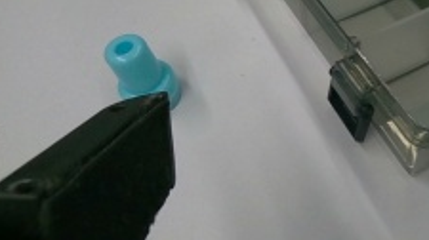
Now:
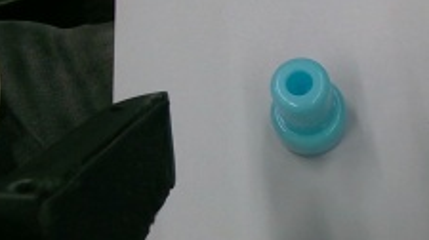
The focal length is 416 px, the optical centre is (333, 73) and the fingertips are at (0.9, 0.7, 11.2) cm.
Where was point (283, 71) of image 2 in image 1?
[112, 44]
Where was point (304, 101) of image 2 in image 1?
[128, 57]
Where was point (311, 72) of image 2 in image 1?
[132, 41]
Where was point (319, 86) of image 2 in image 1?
[137, 46]
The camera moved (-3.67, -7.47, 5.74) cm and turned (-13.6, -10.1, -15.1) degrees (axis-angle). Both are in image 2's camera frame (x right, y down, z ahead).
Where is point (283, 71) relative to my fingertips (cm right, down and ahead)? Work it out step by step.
In image 1: (112, 44)
Lens distortion: small
With the camera's turn undone = (112, 44) rotated by (13.6, 10.1, 15.1) degrees = (216, -100)
Parallax in y = -100 - 71 = -171 px
Pixels from centre = -100 - 73 = -173 px
Depth = (focal length * move down - pixels from centre * move ahead) / parallax = (416 * (-7.47) - (-173) * 5.74) / (-171) = (-3107.52 - (-993.02)) / (-171) = -2114.5 / (-171) = 12.4 cm
Right of the camera = (x - centre x) * depth / focal length = (283 - 333) * 12.4 / 416 = -1.5 cm
Down from the camera = (y - centre y) * depth / focal length = (71 - 73) * 12.4 / 416 = -0.1 cm
From the fingertips = (right, down, depth) - fingertips = (-1.5, -0.1, 12.4) - (0.9, 0.7, 11.2) = (-2.4, -0.8, 1.2) cm
Between the fingers? maybe
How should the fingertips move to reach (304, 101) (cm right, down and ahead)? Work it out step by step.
In image 1: (128, 57)
Lens distortion: small
With the camera's turn undone = (128, 57) rotated by (13.6, 10.1, 15.1) degrees = (228, -83)
Parallax in y = -83 - 101 = -184 px
Pixels from centre = -83 - 73 = -156 px
Depth = (focal length * move down - pixels from centre * move ahead) / parallax = (416 * (-7.47) - (-156) * 5.74) / (-184) = (-3107.52 - (-895.44)) / (-184) = -2212.08 / (-184) = 12.0 cm
Right of the camera = (x - centre x) * depth / focal length = (304 - 333) * 12.0 / 416 = -0.8 cm
Down from the camera = (y - centre y) * depth / focal length = (101 - 73) * 12.0 / 416 = 0.8 cm
From the fingertips = (right, down, depth) - fingertips = (-0.8, 0.8, 12.0) - (0.9, 0.7, 11.2) = (-1.7, 0.1, 0.8) cm
Between the fingers? maybe
